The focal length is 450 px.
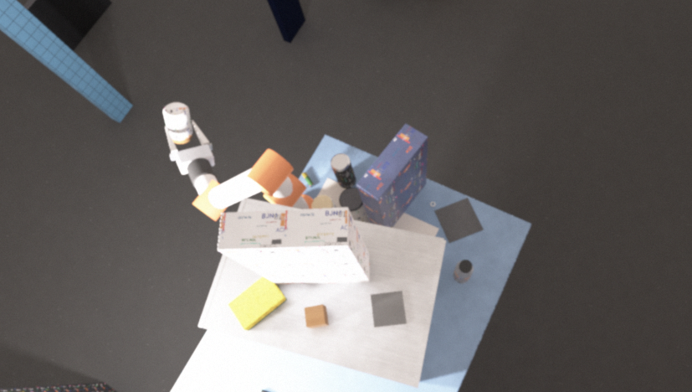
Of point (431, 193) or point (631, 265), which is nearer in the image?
point (431, 193)

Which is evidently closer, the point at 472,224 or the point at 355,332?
the point at 355,332

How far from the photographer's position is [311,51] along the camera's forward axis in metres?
2.625

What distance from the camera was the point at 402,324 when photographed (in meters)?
0.868

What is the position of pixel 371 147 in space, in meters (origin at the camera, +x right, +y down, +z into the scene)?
(0.131, -0.255, 2.356)

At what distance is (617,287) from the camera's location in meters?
1.948

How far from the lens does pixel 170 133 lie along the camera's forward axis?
4.442 ft

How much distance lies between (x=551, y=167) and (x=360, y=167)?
4.164ft

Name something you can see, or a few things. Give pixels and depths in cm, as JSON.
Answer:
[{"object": "tile", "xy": [458, 220], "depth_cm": 122.8}, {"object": "box", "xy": [296, 245], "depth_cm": 64.0}, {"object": "jar", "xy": [178, 122], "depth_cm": 131.7}, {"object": "cube", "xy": [316, 316], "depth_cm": 86.1}]

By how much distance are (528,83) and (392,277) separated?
183.6 centimetres

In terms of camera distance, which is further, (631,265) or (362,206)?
(631,265)

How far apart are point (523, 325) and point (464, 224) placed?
980 millimetres

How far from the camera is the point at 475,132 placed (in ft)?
7.529

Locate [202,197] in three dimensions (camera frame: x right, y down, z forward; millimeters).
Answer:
(-367, 3, 1164)

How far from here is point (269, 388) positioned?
3.795 ft

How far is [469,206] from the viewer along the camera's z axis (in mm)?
1237

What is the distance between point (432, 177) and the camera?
2248 mm

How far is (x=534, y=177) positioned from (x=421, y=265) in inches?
58.76
